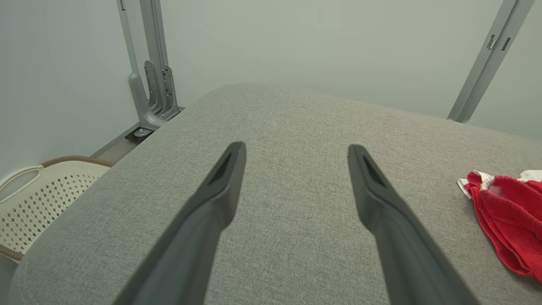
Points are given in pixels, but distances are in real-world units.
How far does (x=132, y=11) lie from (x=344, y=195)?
68.4 centimetres

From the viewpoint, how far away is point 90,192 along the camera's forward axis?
274 mm

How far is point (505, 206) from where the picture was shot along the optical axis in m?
0.221

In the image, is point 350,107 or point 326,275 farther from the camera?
point 350,107

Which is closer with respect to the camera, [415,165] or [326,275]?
[326,275]

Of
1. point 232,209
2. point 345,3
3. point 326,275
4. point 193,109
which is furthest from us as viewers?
point 345,3

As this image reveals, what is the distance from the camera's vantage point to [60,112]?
0.532 m

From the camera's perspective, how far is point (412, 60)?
0.607m

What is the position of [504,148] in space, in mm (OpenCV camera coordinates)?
(361, -6, 360)

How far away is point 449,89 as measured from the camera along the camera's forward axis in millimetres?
625

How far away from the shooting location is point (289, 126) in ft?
1.191

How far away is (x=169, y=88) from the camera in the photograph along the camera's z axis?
31.31 inches

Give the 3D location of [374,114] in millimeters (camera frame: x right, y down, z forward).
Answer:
(174, -63, 416)

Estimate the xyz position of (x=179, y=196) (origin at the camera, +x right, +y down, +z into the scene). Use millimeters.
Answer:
(-90, 44, 261)

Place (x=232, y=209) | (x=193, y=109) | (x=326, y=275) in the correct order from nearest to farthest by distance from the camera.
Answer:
(x=232, y=209)
(x=326, y=275)
(x=193, y=109)

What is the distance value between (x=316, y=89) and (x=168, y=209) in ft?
1.817

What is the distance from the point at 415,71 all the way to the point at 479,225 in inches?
19.61

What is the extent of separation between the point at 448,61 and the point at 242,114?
1.806ft

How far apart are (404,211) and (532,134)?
2.794ft

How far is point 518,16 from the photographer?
489 mm

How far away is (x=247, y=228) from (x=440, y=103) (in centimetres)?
66.7

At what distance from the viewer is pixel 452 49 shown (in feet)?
1.872
